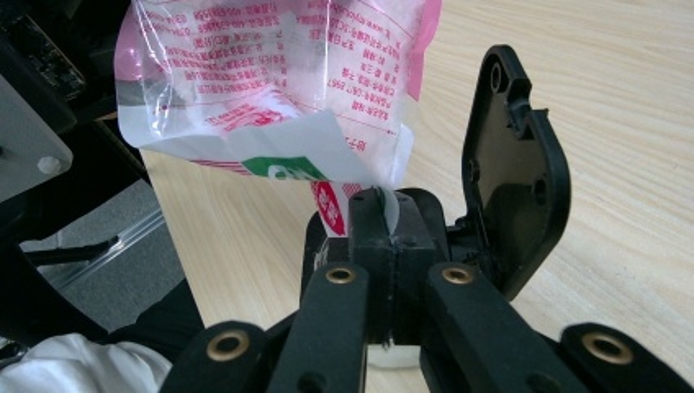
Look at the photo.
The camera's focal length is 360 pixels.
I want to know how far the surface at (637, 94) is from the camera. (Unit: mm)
278

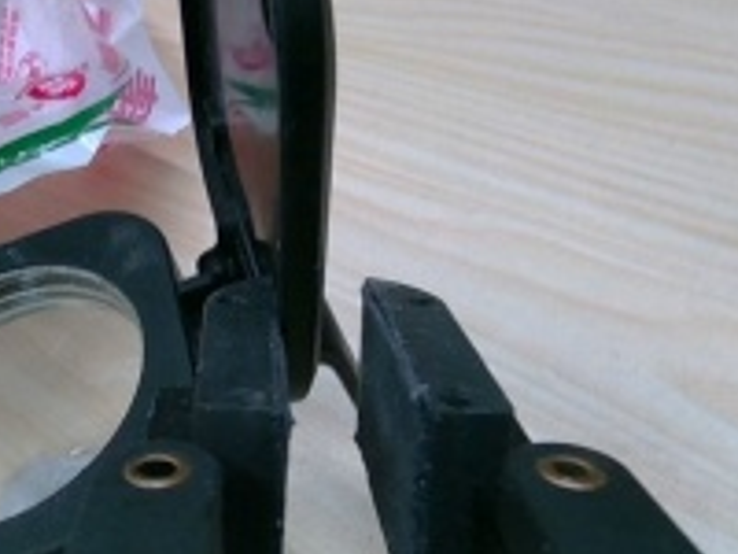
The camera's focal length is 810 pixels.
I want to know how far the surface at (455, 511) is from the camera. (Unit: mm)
78

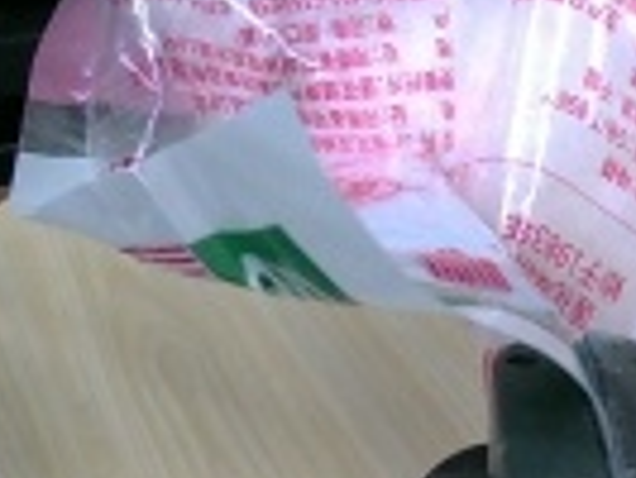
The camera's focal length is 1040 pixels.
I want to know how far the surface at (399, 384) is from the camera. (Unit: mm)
324

